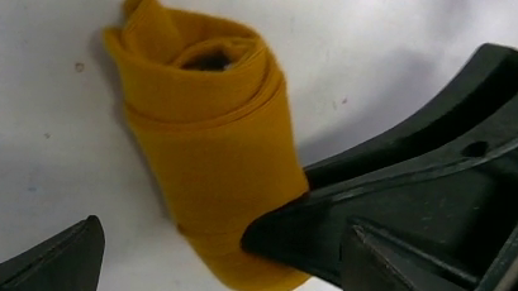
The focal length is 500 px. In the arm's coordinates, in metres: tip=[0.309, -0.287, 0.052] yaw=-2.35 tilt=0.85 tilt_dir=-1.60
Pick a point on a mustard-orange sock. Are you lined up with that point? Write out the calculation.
Mustard-orange sock: pixel (204, 141)
Where the gripper would land if lowered vertically: (189, 216)
Error right in the image ~ -0.003 m
Error up in the image ~ 0.028 m
Image right, in the arm's axes = (cos(yaw), sin(yaw)) = (cos(-2.35), sin(-2.35)) = (-0.703, -0.711)
Image up, in the arm's axes = (-sin(yaw), cos(yaw)) = (0.711, -0.703)
Move = error right * image right + error up * image up = -0.003 * (-0.703, -0.711) + 0.028 * (0.711, -0.703) = (0.022, -0.018) m
Target = tip + move = (0.309, -0.287) + (0.022, -0.018) = (0.331, -0.305) m
Distance to move = sqrt(0.022**2 + (-0.018)**2) = 0.028 m
Lined up (within 0.02 m)? 0.028 >= 0.02, so no
